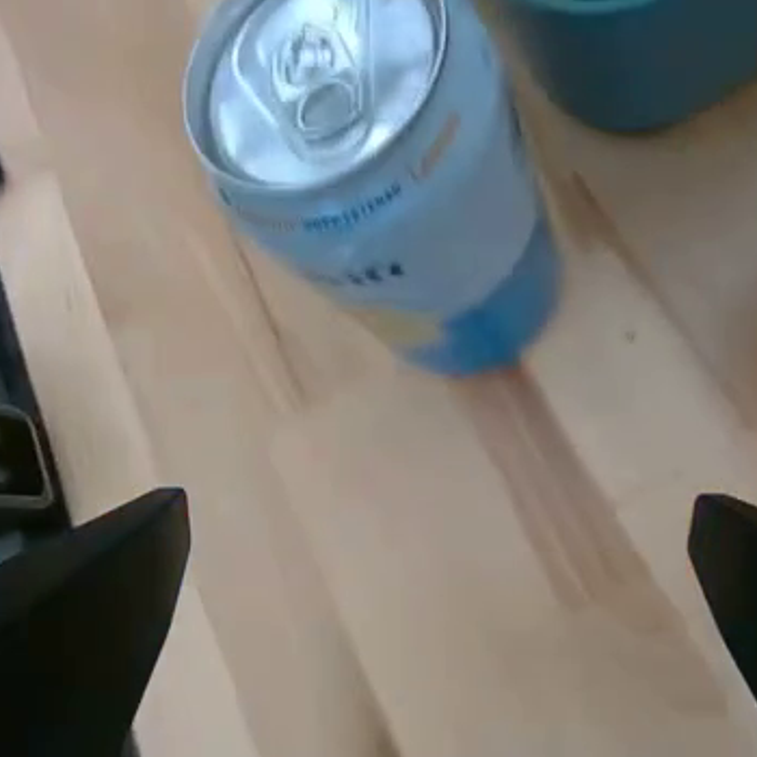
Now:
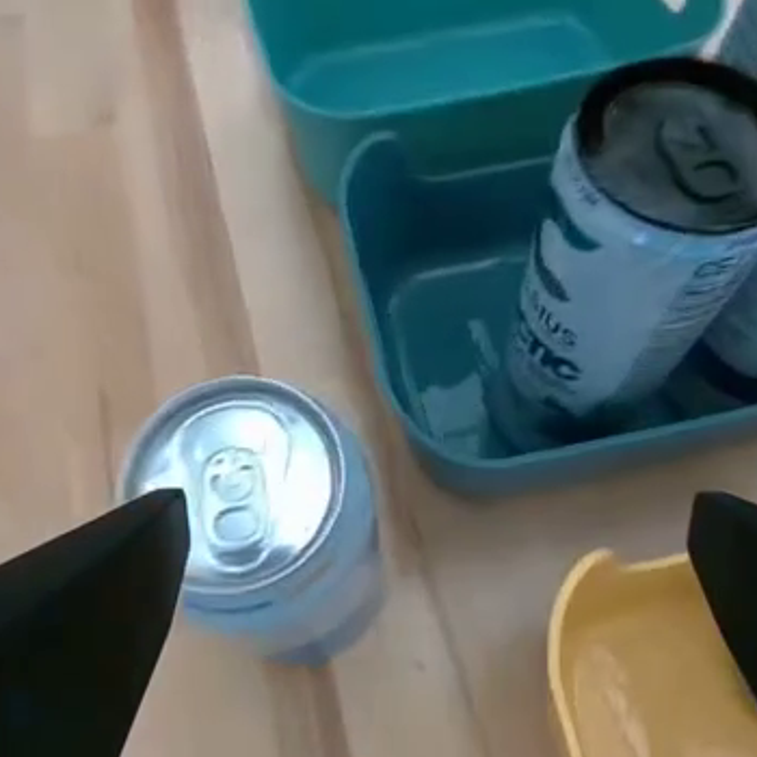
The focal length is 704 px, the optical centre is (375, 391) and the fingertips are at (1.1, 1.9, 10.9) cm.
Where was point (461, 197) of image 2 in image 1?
out of view
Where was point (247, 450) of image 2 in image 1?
[316, 25]
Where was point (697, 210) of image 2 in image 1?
out of view
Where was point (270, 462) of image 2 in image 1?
[346, 24]
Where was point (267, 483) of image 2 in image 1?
[348, 48]
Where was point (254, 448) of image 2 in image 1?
[323, 19]
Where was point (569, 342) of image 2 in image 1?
out of view
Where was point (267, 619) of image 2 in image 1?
[398, 222]
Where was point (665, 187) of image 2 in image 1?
out of view
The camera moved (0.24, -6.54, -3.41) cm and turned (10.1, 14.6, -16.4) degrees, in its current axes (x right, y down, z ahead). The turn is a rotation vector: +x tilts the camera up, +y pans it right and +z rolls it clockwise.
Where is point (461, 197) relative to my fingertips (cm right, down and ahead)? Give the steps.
In image 1: out of view, so can't triangulate
Depth ~ 30.9 cm
Right of the camera = (x - centre x) * depth / focal length = (461 - 375) * 30.9 / 704 = 3.8 cm
Down from the camera = (y - centre y) * depth / focal length = (197 - 391) * 30.9 / 704 = -8.5 cm
Offset = (right, down, depth) - fingertips = (3.8, -8.5, 30.9) - (1.1, 1.9, 10.9) = (2.7, -10.4, 20.0) cm
Would the fingertips close on that exact spot? no
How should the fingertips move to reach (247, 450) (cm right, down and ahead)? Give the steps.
In image 1: (316, 25)
Lens distortion: small
Corrected for the turn = (316, 25) rotated by (-10.1, -14.6, 16.4) degrees = (228, 134)
Parallax in y = 134 - 450 = -316 px
Pixels from centre = 134 - 391 = -257 px
Depth = (focal length * move down - pixels from centre * move ahead) / parallax = (704 * (-6.54) - (-257) * (-3.41)) / (-316) = (-4604.16 - 876.37) / (-316) = -5480.53 / (-316) = 17.3 cm
Right of the camera = (x - centre x) * depth / focal length = (247 - 375) * 17.3 / 704 = -3.1 cm
Down from the camera = (y - centre y) * depth / focal length = (450 - 391) * 17.3 / 704 = 1.4 cm
Offset = (right, down, depth) - fingertips = (-3.1, 1.4, 17.3) - (1.1, 1.9, 10.9) = (-4.2, -0.5, 6.4) cm
Would the fingertips close on that exact spot? no
